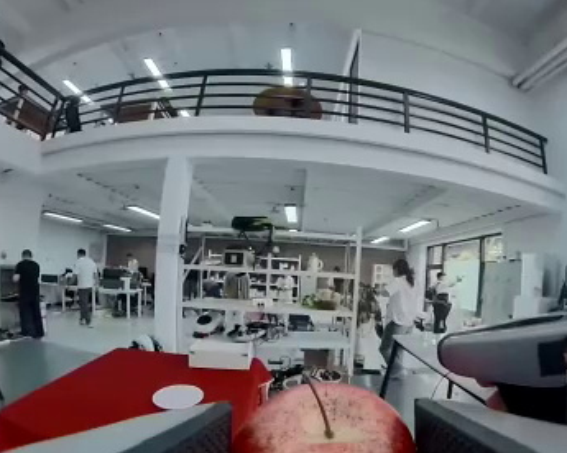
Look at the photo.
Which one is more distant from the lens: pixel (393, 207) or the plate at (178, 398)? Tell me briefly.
Looking at pixel (393, 207) and the plate at (178, 398), the one further back is pixel (393, 207).
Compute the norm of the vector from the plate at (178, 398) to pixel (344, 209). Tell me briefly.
From the plate at (178, 398) to pixel (344, 209) it is 5.0 metres.
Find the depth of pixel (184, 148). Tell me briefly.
The range from the camera to pixel (184, 148) is 2.9 metres.
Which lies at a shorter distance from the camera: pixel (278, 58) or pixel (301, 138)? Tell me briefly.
Of pixel (278, 58) and pixel (301, 138), the one in front from the camera's view is pixel (301, 138).
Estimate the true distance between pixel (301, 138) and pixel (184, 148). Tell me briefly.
Pixel (301, 138) and pixel (184, 148) sit about 1.3 metres from each other.
